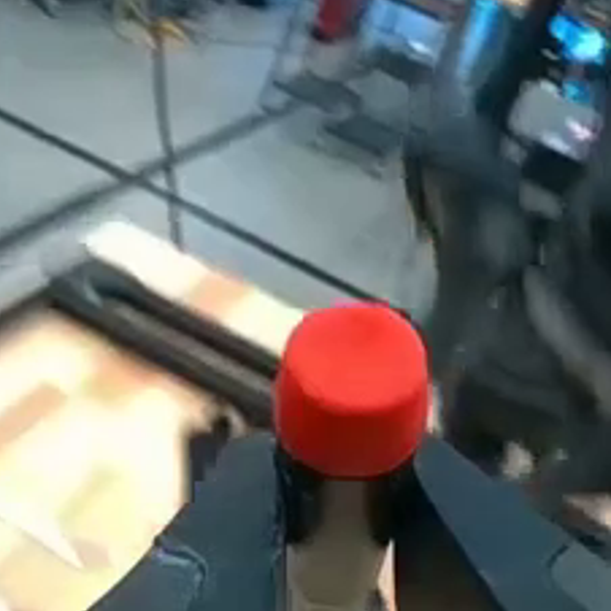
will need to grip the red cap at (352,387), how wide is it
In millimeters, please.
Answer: Looks like 16 millimeters.
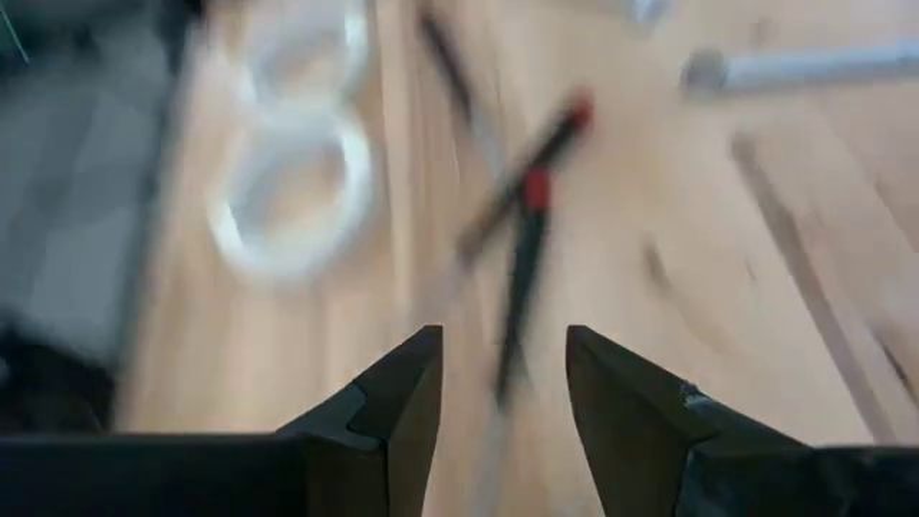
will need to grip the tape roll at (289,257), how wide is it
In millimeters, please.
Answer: Looks like 113 millimeters.
